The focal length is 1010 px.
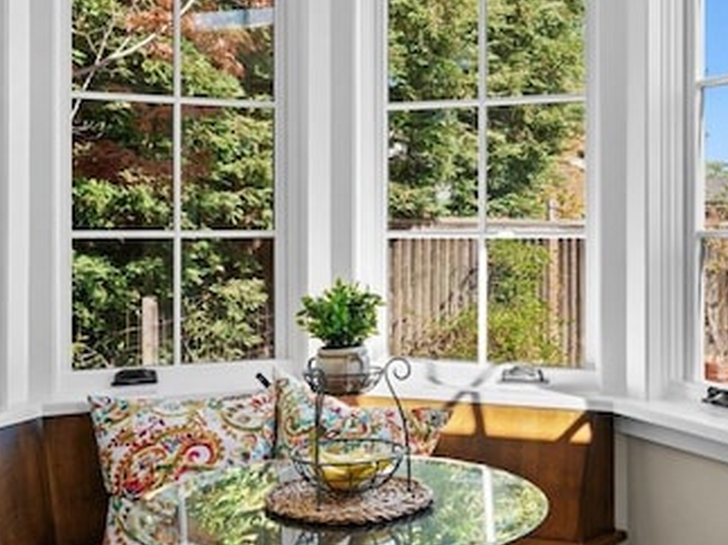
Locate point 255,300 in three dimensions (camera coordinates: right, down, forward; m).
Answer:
(-0.34, 0.09, 3.21)

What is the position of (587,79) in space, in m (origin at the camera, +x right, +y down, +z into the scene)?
(0.66, -0.57, 2.99)

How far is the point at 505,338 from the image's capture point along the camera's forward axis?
312cm

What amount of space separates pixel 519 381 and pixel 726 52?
1104 millimetres

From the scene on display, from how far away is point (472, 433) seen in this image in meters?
2.95

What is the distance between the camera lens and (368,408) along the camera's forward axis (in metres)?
2.97

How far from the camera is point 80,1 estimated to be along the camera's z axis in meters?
2.99

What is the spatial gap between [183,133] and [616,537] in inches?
68.9

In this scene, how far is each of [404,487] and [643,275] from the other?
3.60ft

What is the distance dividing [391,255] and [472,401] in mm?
562

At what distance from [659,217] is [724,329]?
357 mm

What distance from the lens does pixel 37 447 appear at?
2.76 metres

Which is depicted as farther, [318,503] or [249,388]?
[249,388]

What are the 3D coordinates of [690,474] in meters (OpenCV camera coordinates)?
(0.86, 0.53, 2.67)

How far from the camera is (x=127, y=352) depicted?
307 cm

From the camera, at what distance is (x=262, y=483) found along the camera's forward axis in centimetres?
229

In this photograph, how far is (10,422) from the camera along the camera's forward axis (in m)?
2.69

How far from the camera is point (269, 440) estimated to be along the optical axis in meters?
2.86

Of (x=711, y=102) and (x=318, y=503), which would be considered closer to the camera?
(x=318, y=503)

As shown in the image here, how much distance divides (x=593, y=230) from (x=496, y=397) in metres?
0.57

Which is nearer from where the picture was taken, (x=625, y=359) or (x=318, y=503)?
(x=318, y=503)
